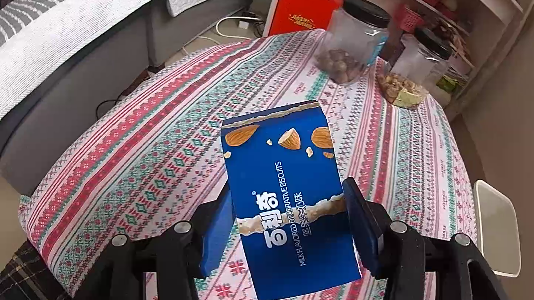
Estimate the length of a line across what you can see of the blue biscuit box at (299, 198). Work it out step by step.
Actual span ≈ 5.1 cm
Opposite edges: (235, 213), (342, 189)
Span in the image = √((342 - 235)² + (213 - 189)²) = 110 px
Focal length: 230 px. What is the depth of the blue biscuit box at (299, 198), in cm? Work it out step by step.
Depth = focal length × actual span / span in the image = 230 × 5.1 / 110 = 10.7 cm
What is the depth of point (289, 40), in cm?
51.4
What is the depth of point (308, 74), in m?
0.441
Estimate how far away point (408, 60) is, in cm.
39.8
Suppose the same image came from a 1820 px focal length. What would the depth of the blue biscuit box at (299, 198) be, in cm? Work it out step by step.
Depth = focal length × actual span / span in the image = 1820 × 5.1 / 110 = 84.4 cm
